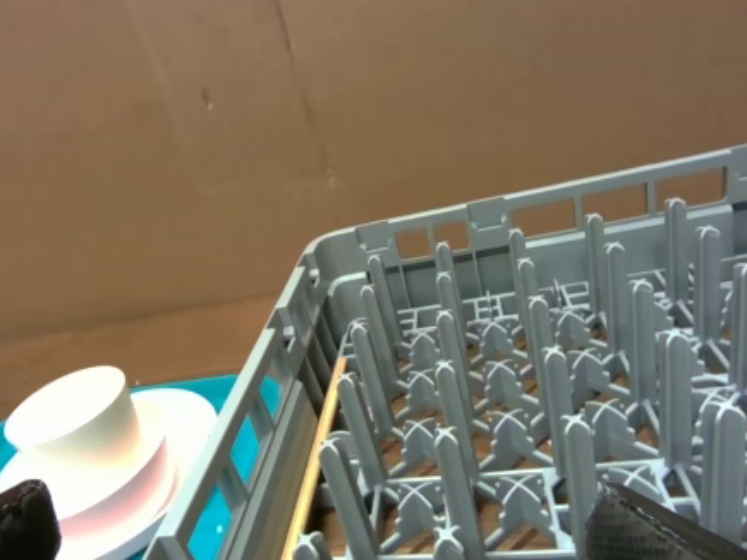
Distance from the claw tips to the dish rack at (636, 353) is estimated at 291 millimeters.
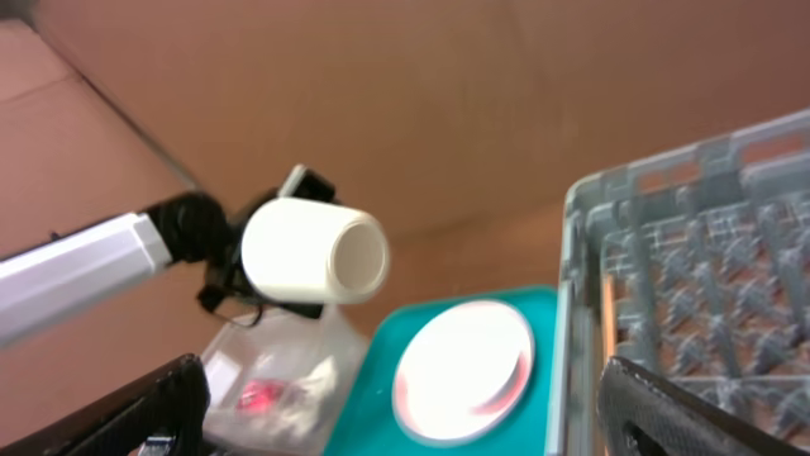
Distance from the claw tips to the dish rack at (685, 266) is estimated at 428 millimeters.
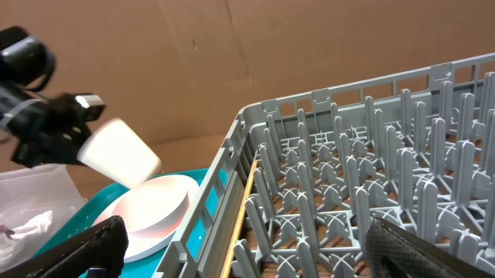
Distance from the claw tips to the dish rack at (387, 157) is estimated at 293 millimeters.
